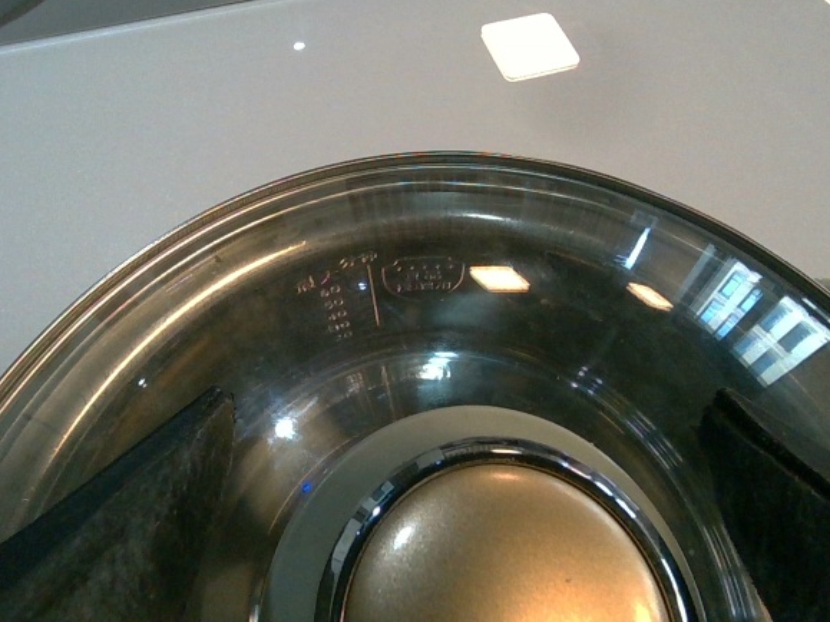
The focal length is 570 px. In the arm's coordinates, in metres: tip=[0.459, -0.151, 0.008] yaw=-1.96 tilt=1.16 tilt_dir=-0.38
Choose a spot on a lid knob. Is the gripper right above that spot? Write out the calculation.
Lid knob: at (506, 552)
Spot straight below the gripper: (426, 584)
Offset right in the image ≈ 0.003 m
Offset up in the image ≈ -0.028 m (as if seen from straight overhead; perspective puts the point's pixel above the landing spot)
Image right, in the arm's axes = (cos(yaw), sin(yaw)) = (cos(-1.96), sin(-1.96)) = (-0.379, -0.925)
Image up, in the arm's axes = (-sin(yaw), cos(yaw)) = (0.925, -0.379)
Move = offset right × image right + offset up × image up = 0.003 × (-0.379, -0.925) + (-0.028) × (0.925, -0.379) = (-0.027, 0.008) m
Goal = tip + move = (0.459, -0.151) + (-0.027, 0.008) = (0.432, -0.143) m
Length of the move = √((-0.027)² + 0.008²) = 0.028 m
Lined up (within 0.02 m)? 0.028 ≥ 0.02, so no
